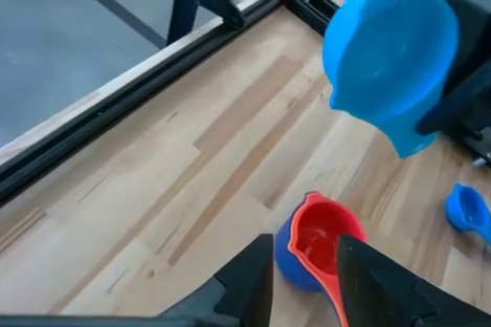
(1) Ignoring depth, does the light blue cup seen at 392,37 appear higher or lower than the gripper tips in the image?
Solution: Higher.
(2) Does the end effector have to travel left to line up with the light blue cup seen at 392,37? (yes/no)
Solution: No.
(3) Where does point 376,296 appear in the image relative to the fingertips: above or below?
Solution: Below.
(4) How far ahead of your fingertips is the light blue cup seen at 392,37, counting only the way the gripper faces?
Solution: 10.3 cm.
